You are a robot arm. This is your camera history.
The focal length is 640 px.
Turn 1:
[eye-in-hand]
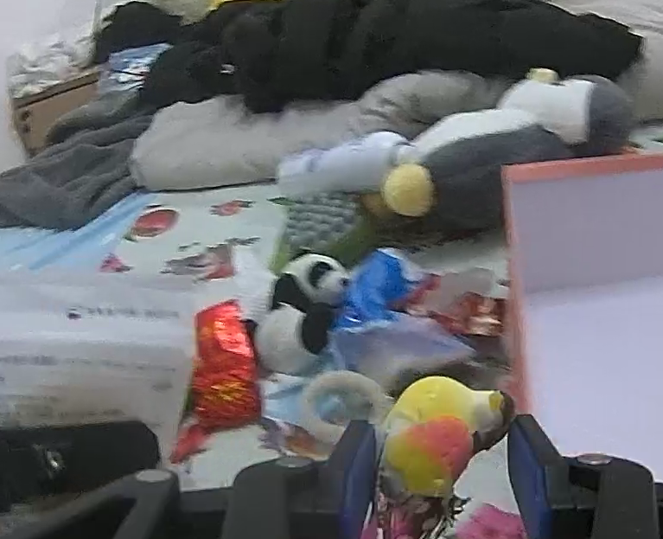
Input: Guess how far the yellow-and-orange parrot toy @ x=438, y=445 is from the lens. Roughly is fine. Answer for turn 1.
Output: 0.13m.
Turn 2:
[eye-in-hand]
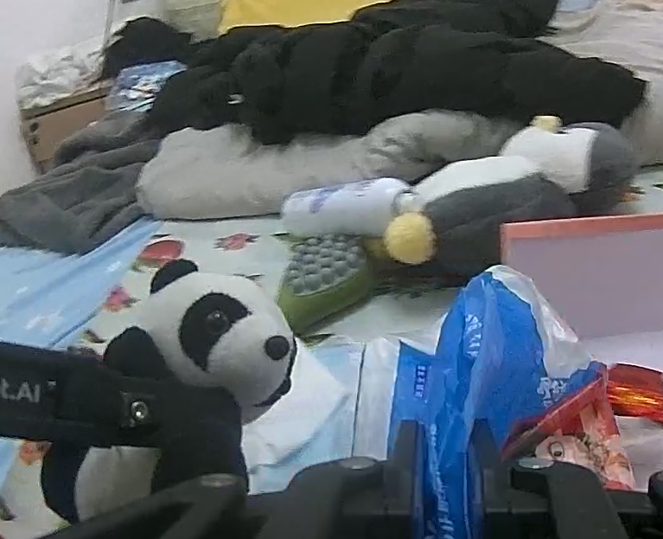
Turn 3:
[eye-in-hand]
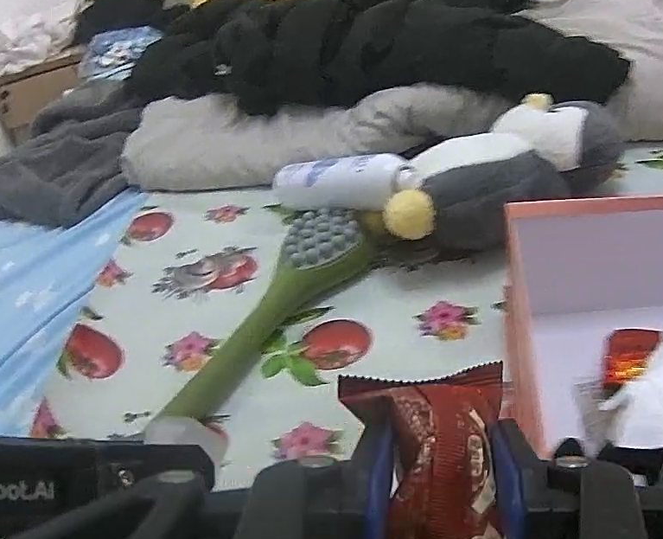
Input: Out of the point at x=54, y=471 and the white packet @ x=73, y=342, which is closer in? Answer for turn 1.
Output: The point at x=54, y=471.
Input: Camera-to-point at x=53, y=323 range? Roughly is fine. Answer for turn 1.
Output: 0.18m.
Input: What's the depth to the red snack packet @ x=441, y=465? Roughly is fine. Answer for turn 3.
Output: 0.12m.
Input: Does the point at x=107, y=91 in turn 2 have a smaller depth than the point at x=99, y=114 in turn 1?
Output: No.
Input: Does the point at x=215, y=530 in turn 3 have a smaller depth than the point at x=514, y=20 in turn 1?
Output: Yes.
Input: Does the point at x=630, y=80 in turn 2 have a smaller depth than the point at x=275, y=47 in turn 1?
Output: Yes.
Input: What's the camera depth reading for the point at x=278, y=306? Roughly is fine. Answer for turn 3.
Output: 0.63m.
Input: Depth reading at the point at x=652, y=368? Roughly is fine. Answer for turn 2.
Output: 0.48m.
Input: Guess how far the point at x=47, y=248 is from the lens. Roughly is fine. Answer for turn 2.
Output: 0.95m.
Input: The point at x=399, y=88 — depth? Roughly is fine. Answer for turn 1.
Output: 0.81m.
